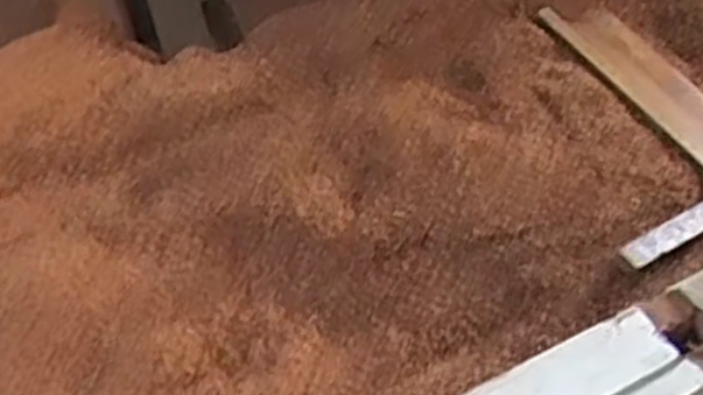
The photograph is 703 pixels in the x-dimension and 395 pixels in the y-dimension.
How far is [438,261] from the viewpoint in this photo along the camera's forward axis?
1062 mm

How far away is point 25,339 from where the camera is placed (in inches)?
40.16

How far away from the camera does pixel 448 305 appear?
105.2cm

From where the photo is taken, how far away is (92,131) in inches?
44.61

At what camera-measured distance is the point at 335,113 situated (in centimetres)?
117.8

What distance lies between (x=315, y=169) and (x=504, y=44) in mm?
358

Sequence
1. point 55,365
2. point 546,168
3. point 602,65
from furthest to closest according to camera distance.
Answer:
point 602,65 → point 546,168 → point 55,365

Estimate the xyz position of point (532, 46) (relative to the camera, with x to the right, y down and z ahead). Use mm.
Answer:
(260, -218, 1296)

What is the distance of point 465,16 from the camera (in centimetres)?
129.2

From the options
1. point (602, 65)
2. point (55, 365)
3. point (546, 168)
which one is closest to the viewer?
point (55, 365)

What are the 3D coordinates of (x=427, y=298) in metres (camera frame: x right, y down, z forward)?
(0.088, 0.118, 1.053)

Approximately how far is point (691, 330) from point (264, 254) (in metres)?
0.482

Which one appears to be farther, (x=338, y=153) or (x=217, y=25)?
(x=217, y=25)

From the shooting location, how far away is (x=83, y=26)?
1.183 m

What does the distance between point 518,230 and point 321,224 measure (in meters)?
0.233

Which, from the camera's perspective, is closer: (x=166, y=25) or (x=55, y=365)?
(x=55, y=365)

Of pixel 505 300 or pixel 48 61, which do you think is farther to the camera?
pixel 48 61

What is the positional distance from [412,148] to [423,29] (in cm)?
22.9

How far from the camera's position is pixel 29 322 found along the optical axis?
1.021 m

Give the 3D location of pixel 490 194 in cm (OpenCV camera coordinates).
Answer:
(16.8, -0.4, 109.2)

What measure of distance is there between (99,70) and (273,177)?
272 mm

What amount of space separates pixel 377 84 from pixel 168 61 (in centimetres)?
27.3

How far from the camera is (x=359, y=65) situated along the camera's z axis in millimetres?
1237
